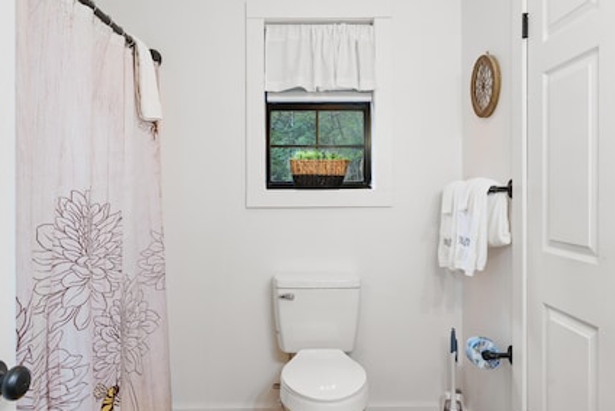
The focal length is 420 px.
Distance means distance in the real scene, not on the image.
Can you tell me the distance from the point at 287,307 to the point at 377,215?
627mm

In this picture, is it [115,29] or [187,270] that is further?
[187,270]

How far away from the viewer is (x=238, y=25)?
2.08 meters

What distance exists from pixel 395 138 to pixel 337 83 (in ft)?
1.34

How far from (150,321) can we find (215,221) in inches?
21.5

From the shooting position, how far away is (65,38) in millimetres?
1303

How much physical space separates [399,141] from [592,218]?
3.43 feet

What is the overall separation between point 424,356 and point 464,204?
0.85m

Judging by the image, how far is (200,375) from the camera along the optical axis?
2.14 m

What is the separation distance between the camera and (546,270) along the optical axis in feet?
4.67

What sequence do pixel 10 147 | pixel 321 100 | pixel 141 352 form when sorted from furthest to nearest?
pixel 321 100 > pixel 141 352 > pixel 10 147

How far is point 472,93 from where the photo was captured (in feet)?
6.24

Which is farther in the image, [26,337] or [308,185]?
[308,185]

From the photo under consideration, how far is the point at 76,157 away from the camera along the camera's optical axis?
52.7 inches

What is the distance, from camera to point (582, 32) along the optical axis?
47.6 inches

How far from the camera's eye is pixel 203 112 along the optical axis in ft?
6.87

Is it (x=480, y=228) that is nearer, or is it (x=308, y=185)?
(x=480, y=228)

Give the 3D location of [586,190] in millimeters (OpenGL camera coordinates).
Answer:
(793, 43, -1213)

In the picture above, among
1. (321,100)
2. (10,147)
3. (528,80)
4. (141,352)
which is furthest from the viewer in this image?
(321,100)

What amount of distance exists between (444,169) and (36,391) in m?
1.85

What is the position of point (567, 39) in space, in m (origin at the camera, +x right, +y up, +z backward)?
(0.79, 0.50, -1.28)

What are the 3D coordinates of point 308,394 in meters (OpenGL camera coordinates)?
(0.00, -0.69, -1.58)

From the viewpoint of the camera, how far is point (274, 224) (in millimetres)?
2127
